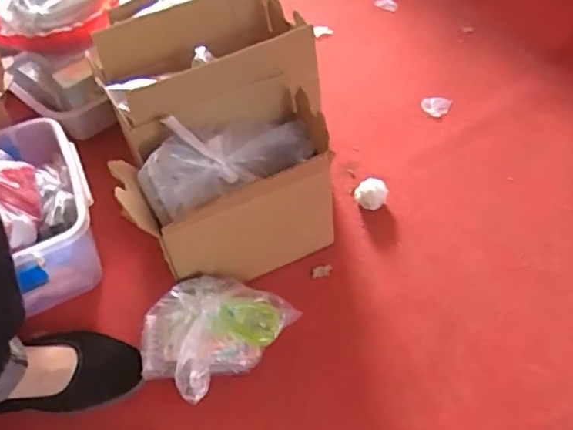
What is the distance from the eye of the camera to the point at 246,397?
0.596 m

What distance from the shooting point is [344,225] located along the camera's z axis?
735 mm

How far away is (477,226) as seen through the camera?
29.49 inches

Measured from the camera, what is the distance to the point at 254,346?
593 millimetres

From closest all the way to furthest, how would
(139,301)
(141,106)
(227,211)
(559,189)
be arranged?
(227,211), (141,106), (139,301), (559,189)

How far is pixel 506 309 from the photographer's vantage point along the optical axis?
0.644 meters

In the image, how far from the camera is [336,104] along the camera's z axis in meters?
0.914

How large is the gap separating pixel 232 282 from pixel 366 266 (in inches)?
6.58

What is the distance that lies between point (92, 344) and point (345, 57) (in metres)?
0.670

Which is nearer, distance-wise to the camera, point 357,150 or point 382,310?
point 382,310

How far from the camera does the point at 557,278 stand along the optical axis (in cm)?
68.0

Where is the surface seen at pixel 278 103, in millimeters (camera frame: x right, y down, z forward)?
(-9, -129, 662)

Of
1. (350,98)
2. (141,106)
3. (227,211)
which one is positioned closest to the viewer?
(227,211)

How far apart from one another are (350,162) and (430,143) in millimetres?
136

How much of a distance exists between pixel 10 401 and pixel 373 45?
820 millimetres

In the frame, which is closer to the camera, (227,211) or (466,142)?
(227,211)

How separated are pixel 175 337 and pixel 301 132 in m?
0.262

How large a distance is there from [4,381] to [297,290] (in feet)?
1.027

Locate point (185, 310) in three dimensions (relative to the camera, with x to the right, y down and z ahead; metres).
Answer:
(-0.104, 0.100, 0.596)

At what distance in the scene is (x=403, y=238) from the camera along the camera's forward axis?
2.353ft

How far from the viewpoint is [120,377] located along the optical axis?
59.9 centimetres

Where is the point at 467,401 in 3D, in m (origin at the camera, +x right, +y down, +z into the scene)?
(0.184, 0.191, 0.575)

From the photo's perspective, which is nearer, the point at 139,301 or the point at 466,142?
the point at 139,301
